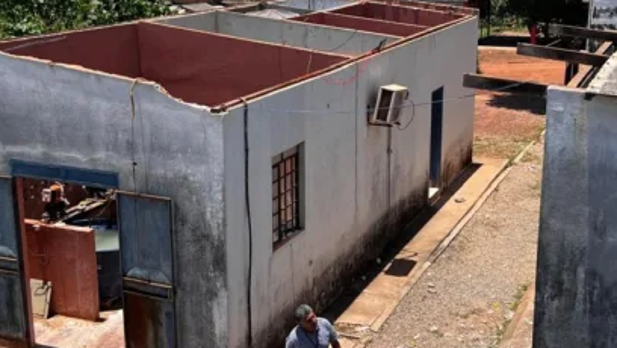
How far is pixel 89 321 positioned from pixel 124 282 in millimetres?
2063

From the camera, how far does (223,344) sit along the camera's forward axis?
8294mm

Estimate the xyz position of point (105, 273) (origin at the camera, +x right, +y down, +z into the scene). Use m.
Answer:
(-2.68, 1.30, 11.01)

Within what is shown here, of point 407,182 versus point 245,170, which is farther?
point 407,182

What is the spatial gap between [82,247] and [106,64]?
3064 mm

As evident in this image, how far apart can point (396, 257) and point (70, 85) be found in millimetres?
6041

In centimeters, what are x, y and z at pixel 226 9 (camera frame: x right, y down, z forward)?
(-157, -314, 1584)

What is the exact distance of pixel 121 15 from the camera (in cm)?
2158

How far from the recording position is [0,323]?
9.40 meters

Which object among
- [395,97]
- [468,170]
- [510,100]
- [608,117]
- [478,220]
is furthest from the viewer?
[510,100]

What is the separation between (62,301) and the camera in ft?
34.5

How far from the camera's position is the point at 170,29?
12.5 meters

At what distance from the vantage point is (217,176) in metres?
7.92

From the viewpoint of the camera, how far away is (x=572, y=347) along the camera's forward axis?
623 cm

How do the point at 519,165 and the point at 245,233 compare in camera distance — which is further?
the point at 519,165

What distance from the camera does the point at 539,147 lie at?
19.4 m

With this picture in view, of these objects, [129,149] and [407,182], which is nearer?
[129,149]

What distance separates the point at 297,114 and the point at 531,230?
5.97 meters

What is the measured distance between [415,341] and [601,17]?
34.5 ft

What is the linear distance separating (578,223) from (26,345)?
630 cm

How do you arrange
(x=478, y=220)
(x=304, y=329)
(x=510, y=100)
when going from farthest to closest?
(x=510, y=100), (x=478, y=220), (x=304, y=329)

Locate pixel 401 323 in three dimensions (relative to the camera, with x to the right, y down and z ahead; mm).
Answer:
(1169, 1870, 10475)

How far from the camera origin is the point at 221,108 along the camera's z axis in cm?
794
